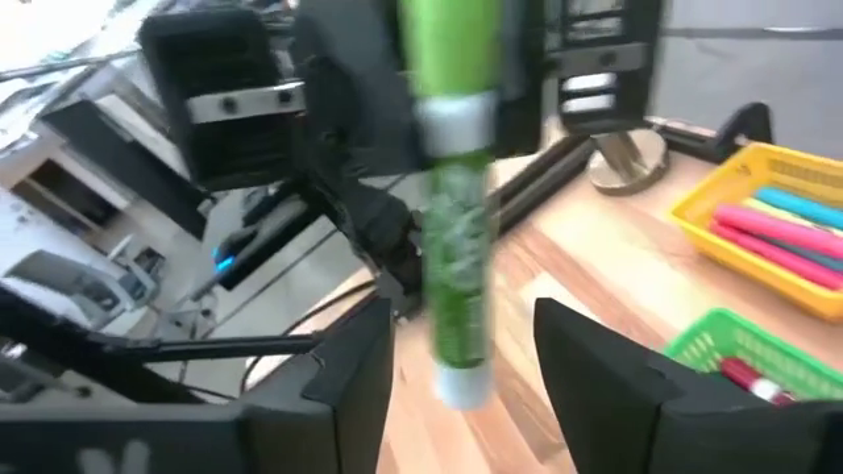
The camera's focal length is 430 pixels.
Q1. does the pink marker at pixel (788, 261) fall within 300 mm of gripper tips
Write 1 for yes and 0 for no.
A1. 0

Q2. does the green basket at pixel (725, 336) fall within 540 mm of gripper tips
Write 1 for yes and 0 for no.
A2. 1

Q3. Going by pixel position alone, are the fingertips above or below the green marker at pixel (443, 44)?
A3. below

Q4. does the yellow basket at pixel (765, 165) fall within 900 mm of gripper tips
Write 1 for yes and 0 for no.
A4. 1

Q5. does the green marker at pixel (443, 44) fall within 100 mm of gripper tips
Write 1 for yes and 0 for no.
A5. 1

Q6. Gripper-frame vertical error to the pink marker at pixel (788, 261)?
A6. 83 mm down

